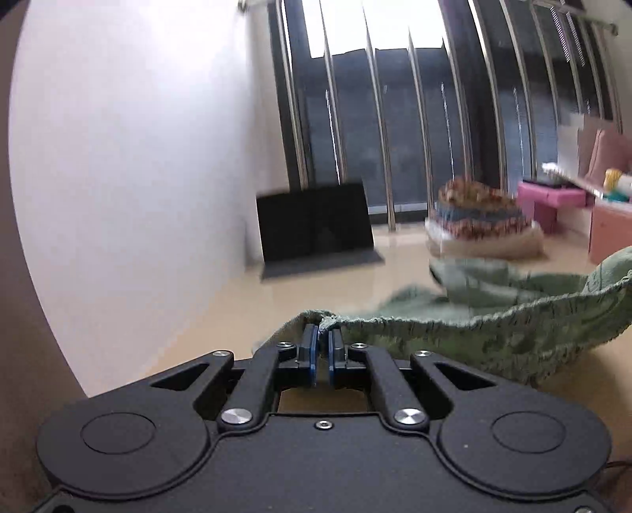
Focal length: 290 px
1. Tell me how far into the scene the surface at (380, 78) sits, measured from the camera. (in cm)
Looks like 79.9 centimetres.
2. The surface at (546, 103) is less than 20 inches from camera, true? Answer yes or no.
No.
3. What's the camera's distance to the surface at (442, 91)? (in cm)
That's 79.1 centimetres.
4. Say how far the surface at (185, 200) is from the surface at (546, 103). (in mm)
1142 millimetres
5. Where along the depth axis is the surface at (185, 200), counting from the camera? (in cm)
Depth: 51.5 centimetres.
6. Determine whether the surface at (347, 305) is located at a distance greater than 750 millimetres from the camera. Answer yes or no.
No.
